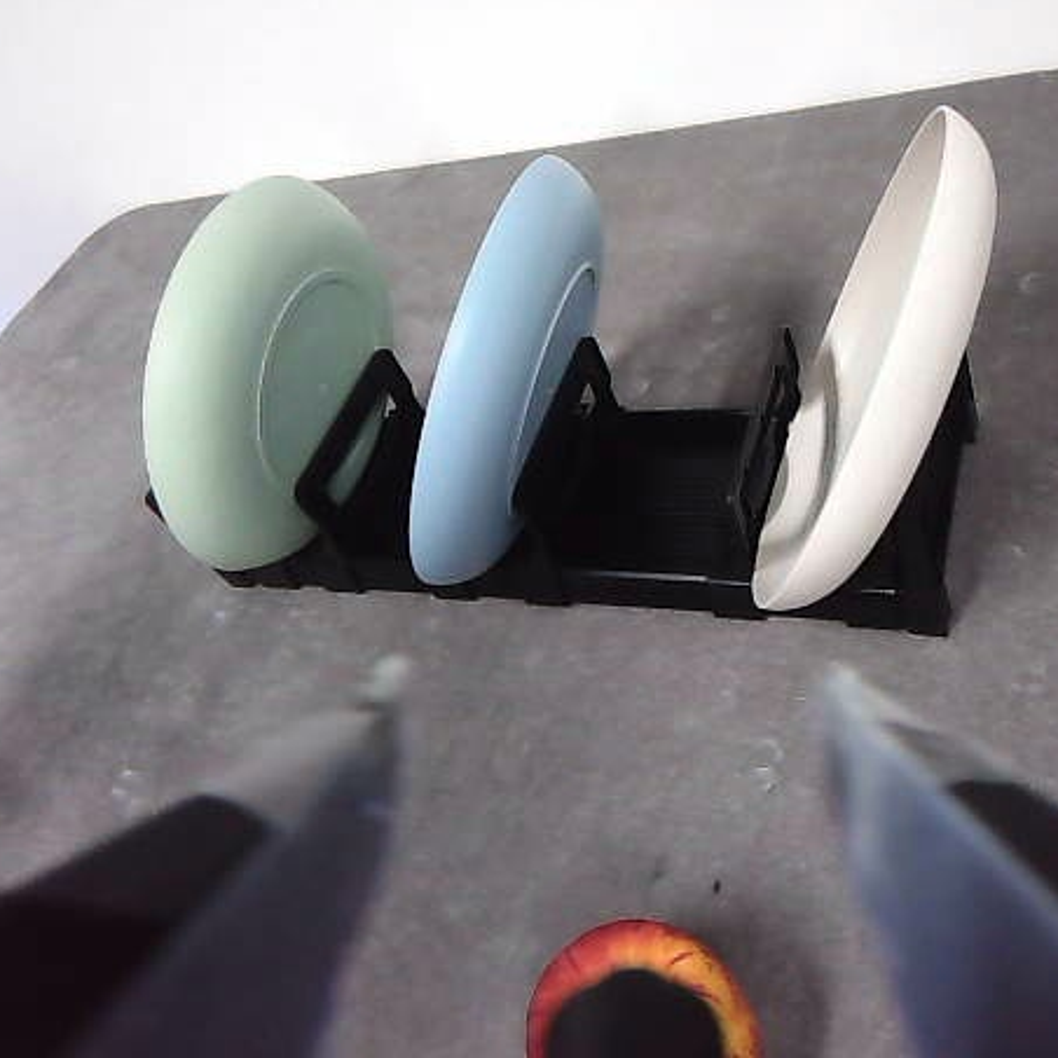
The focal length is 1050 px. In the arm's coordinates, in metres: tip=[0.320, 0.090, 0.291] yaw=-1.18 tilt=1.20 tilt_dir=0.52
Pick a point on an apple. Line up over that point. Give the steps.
Apple: at (644, 995)
Where the gripper would land: below the image
Error right in the image ≈ -0.057 m
Error up in the image ≈ 0.048 m
Image right, in the arm's axes = (cos(yaw), sin(yaw)) = (cos(-1.18), sin(-1.18)) = (0.381, -0.925)
Image up, in the arm's axes = (-sin(yaw), cos(yaw)) = (0.925, 0.381)
Move = error right · image right + error up · image up = -0.057 · (0.381, -0.925) + 0.048 · (0.925, 0.381) = (0.023, 0.071) m
Target = tip + move = (0.320, 0.090) + (0.023, 0.071) = (0.343, 0.161) m
Length of the move = √(0.023² + 0.071²) = 0.075 m
Already lined up (within 0.02 m)? 0.075 ≥ 0.02, so no
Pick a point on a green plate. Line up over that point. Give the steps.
Green plate: at (260, 368)
Where the gripper would land: below the image
Error right in the image ≈ -0.213 m
Error up in the image ≈ 0.312 m
Image right, in the arm's axes = (cos(yaw), sin(yaw)) = (cos(-1.18), sin(-1.18)) = (0.381, -0.925)
Image up, in the arm's axes = (-sin(yaw), cos(yaw)) = (0.925, 0.381)
Move = error right · image right + error up · image up = -0.213 · (0.381, -0.925) + 0.312 · (0.925, 0.381) = (0.207, 0.316) m
Target = tip + move = (0.320, 0.090) + (0.207, 0.316) = (0.527, 0.406) m
Length of the move = √(0.207² + 0.316²) = 0.378 m
Already lined up (within 0.02 m)? 0.378 ≥ 0.02, so no
